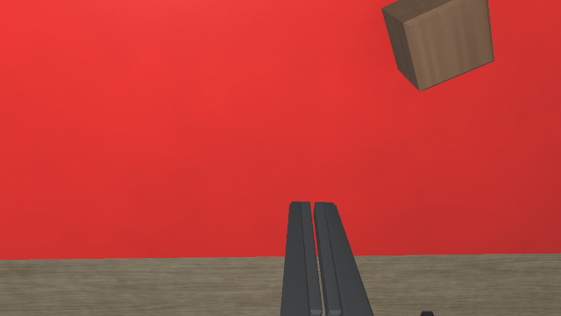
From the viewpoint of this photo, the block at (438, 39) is 132 millimetres away.
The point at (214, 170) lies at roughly 195 millimetres from the camera.
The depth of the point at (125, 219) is 211 millimetres.
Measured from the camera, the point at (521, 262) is 1616 millimetres away.
